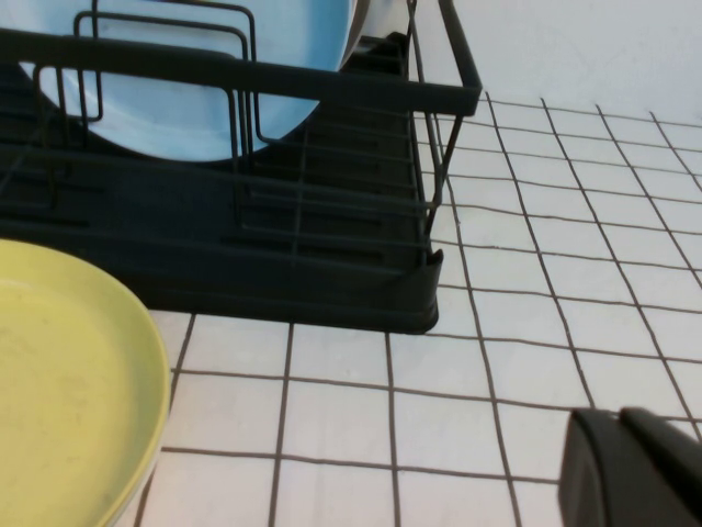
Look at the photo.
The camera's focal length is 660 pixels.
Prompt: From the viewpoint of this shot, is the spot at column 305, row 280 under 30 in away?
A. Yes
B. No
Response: A

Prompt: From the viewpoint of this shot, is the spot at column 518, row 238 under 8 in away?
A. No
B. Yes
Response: A

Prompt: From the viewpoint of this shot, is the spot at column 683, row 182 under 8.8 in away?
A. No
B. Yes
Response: A

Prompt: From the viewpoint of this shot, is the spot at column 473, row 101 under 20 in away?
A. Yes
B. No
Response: A

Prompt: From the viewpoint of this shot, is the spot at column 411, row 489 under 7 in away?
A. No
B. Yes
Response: A

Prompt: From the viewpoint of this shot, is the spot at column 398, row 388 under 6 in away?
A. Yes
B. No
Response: B

